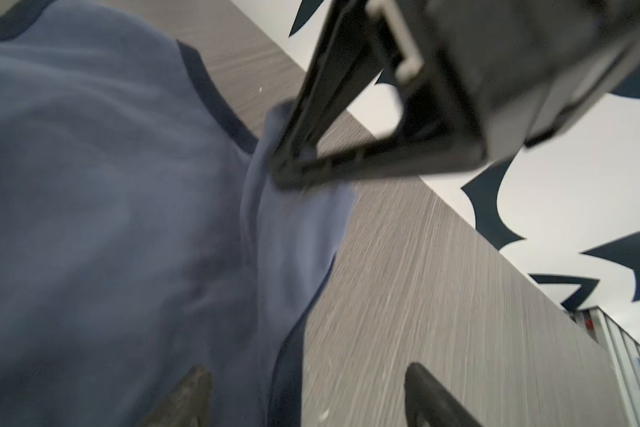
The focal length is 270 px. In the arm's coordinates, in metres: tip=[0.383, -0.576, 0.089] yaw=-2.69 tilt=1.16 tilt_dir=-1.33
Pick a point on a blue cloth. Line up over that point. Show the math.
Blue cloth: at (118, 256)
Where the gripper would land: (249, 403)
Error right in the picture: about -0.082 m
Error up in the picture: about 0.061 m
Picture right, in the arm's axes = (cos(yaw), sin(yaw)) = (cos(-2.69), sin(-2.69)) = (-0.900, -0.436)
Picture up, in the arm's axes = (-sin(yaw), cos(yaw)) = (0.436, -0.900)
Move = error right * picture right + error up * picture up = -0.082 * (-0.900, -0.436) + 0.061 * (0.436, -0.900) = (0.100, -0.019) m
Goal = tip + move = (0.383, -0.576) + (0.100, -0.019) = (0.483, -0.595) m
Distance to move = sqrt(0.100^2 + (-0.019)^2) = 0.102 m
Lined up before moving (within 0.02 m)? 0.102 >= 0.02, so no
